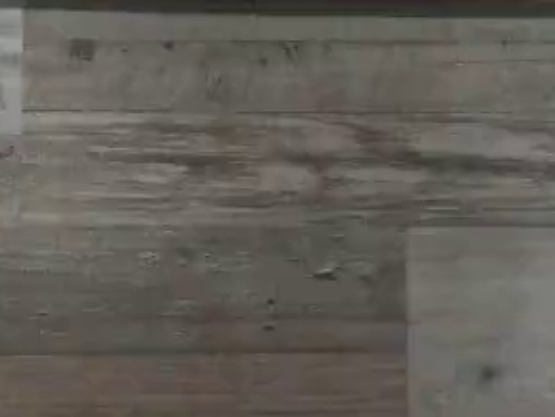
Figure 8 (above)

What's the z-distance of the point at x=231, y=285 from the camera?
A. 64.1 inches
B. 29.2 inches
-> B.
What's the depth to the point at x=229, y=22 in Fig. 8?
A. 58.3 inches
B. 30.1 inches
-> B.
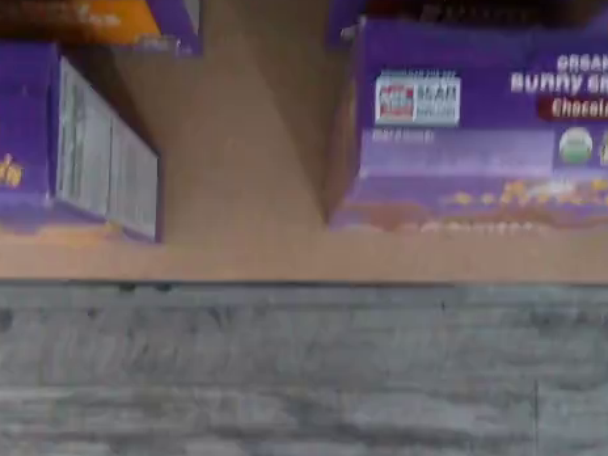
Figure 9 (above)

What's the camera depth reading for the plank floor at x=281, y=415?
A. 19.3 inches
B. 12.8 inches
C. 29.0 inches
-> A.
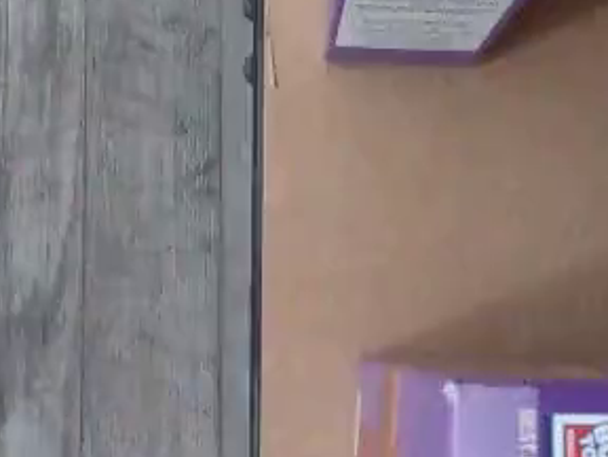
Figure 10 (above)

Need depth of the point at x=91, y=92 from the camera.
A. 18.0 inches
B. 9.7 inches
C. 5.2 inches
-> A.
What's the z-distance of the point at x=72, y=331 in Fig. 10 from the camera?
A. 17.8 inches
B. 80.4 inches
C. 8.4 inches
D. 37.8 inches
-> A.
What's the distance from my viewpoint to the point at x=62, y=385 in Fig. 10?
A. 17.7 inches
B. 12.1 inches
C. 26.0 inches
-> A.
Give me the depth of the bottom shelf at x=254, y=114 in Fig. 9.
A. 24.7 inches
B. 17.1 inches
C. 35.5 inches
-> B.
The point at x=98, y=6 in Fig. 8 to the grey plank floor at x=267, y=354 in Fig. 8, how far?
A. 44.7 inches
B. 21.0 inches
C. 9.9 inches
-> C.
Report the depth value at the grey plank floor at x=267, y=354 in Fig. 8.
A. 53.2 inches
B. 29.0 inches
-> B.
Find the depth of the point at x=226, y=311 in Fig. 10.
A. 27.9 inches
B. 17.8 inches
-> B.
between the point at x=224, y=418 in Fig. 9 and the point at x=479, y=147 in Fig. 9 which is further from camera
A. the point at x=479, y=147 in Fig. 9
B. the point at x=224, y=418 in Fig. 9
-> B.
